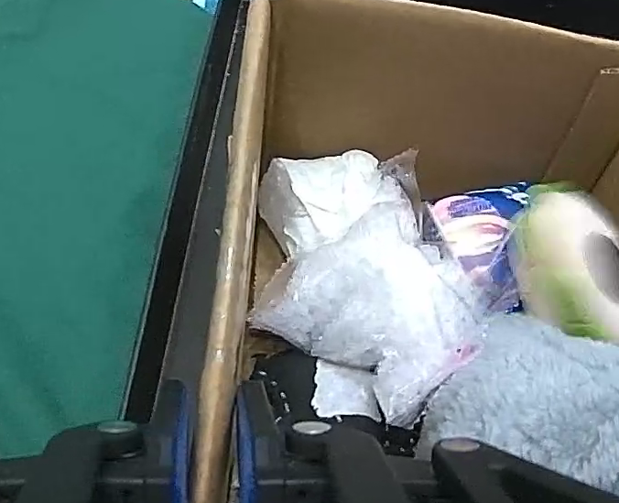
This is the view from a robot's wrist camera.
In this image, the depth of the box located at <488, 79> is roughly 23.6 cm.
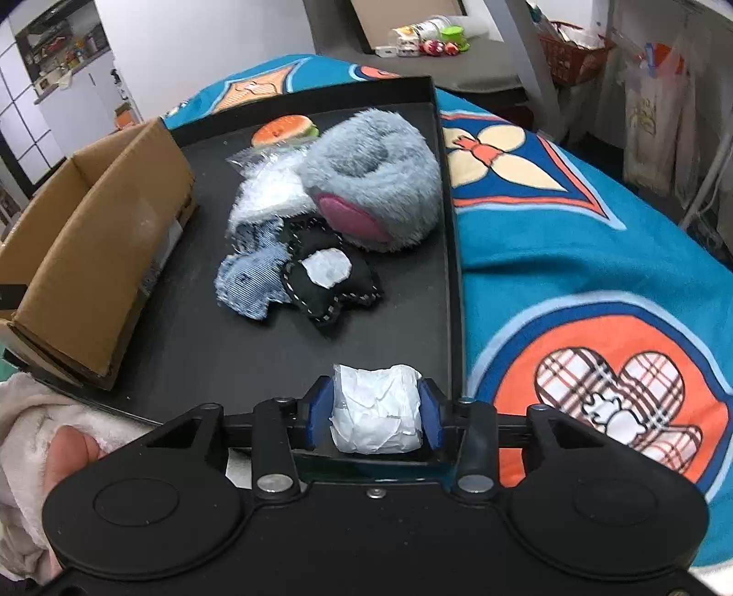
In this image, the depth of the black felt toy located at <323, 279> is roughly 19.0 cm.
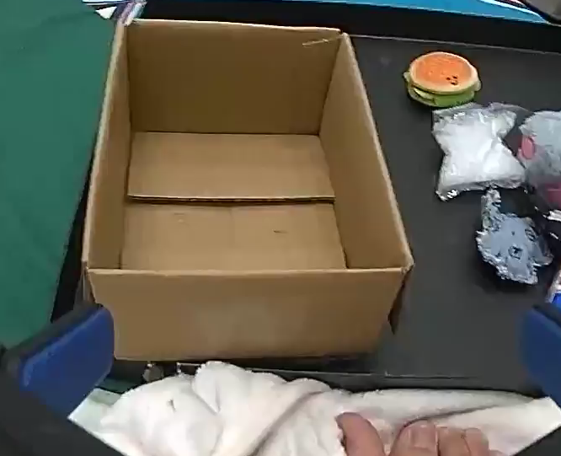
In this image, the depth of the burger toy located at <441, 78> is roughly 49.3 cm.
